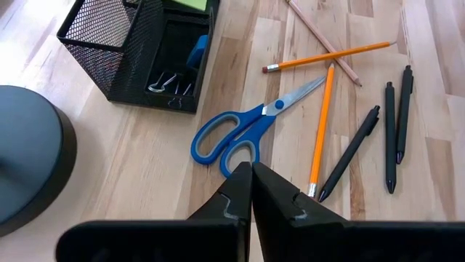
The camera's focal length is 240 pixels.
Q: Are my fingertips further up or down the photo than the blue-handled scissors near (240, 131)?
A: down
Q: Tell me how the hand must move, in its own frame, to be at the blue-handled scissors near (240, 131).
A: left: 0.4 cm / down: 3.2 cm / forward: 15.0 cm
